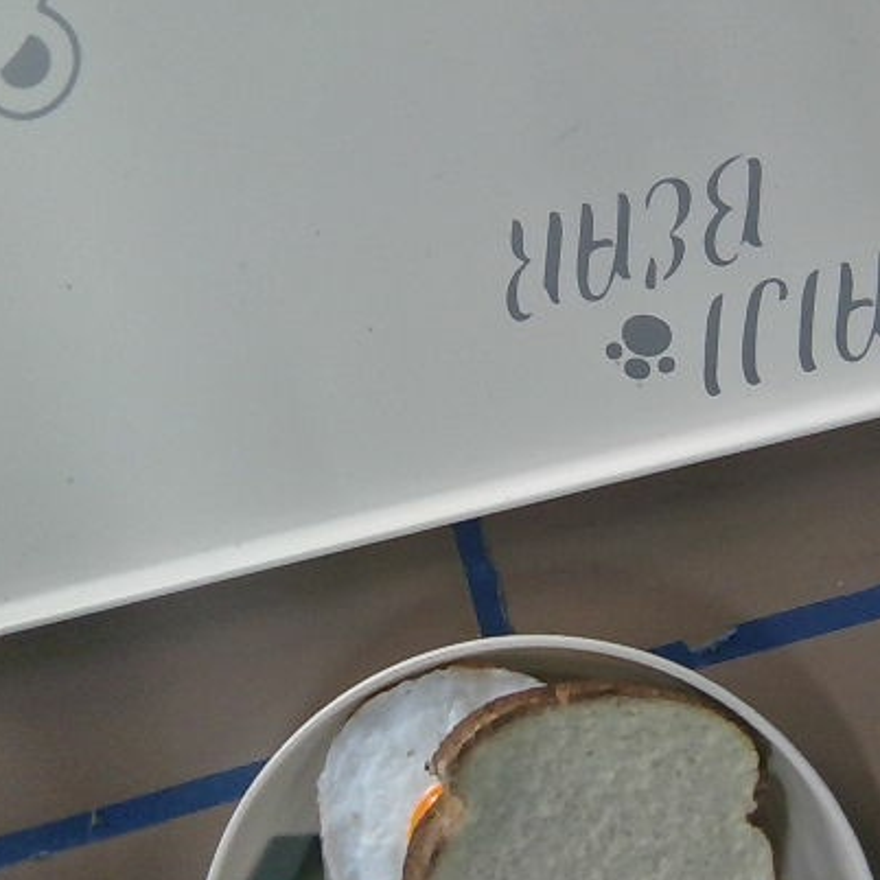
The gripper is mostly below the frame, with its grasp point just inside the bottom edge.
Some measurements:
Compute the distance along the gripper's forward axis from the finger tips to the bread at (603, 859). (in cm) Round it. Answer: 11
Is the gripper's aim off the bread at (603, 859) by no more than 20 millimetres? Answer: no
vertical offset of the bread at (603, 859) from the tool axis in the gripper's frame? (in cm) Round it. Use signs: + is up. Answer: -5
